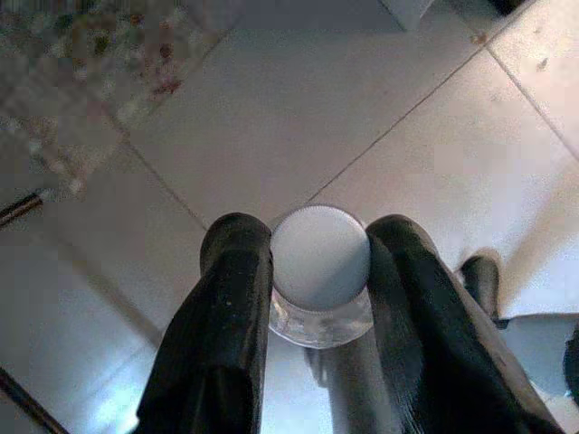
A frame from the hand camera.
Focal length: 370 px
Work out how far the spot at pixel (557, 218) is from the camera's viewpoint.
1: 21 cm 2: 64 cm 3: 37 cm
2

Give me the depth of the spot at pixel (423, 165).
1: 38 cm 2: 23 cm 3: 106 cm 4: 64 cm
4

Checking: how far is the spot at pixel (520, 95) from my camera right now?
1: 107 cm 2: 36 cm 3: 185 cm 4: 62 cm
4

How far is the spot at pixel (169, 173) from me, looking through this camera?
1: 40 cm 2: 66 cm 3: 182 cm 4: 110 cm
2

